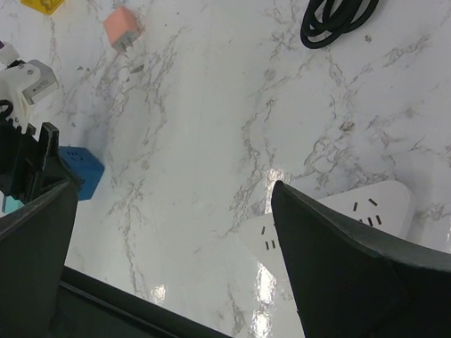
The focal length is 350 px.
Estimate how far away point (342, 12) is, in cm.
32.0
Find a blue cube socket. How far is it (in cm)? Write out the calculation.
Position in the image: (81, 161)
Edge pixels: (76, 147), (94, 190)
Size in pixels = sqrt((94 - 76)**2 + (190 - 147)**2) = 47 px
Actual size ~ 6.8 cm
Distance from the camera = focal length * actual size / size in pixels = 350 * 6.8 / 47 = 50.6 cm
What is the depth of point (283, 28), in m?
0.37
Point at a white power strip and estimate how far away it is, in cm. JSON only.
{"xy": [384, 204], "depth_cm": 27.1}
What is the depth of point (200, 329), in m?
0.39
